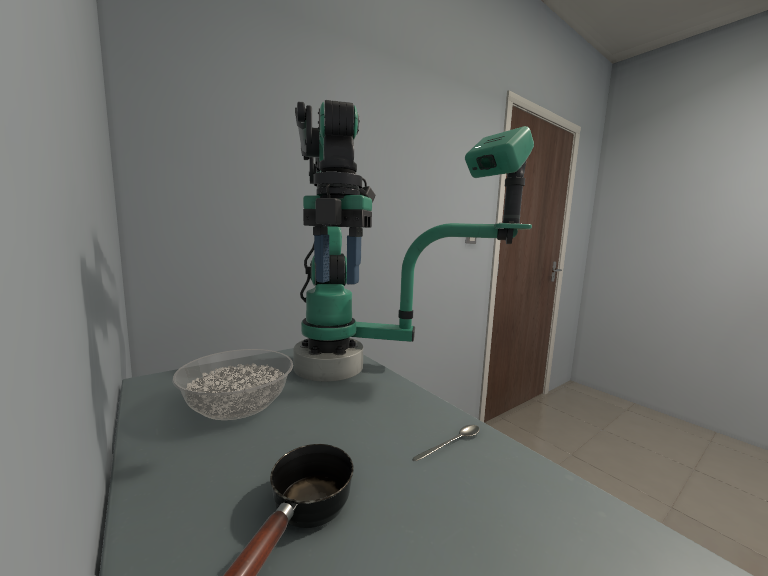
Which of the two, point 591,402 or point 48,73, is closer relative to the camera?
point 48,73

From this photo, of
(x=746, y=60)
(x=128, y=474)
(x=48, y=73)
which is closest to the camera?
(x=48, y=73)

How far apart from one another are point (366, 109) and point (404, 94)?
0.22 metres

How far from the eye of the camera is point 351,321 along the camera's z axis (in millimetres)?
663

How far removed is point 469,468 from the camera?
1.298 ft

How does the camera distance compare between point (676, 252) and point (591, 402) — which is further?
point (591, 402)

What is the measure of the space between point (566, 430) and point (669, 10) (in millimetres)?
2637

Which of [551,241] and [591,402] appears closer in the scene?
[551,241]

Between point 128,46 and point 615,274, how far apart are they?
10.186 ft

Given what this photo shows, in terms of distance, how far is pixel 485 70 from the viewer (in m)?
1.69

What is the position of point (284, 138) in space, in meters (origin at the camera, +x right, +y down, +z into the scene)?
(-0.350, -0.525, 1.139)

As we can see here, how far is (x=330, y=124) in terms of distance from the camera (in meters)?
0.36

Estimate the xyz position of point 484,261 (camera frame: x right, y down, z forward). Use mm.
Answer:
(595, -157, 1919)

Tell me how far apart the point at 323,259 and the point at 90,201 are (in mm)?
318

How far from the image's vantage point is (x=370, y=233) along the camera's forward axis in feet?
4.63

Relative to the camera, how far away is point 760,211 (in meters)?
1.96

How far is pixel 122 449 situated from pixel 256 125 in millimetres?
1007

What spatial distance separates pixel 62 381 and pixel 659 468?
2545mm

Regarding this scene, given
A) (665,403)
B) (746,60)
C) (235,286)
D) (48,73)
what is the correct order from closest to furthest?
(48,73), (235,286), (746,60), (665,403)

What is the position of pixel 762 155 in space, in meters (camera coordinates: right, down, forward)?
(2.265, -0.793, 1.939)

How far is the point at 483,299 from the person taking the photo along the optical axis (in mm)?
1969

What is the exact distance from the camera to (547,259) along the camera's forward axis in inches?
92.97

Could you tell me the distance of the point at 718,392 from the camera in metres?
2.16
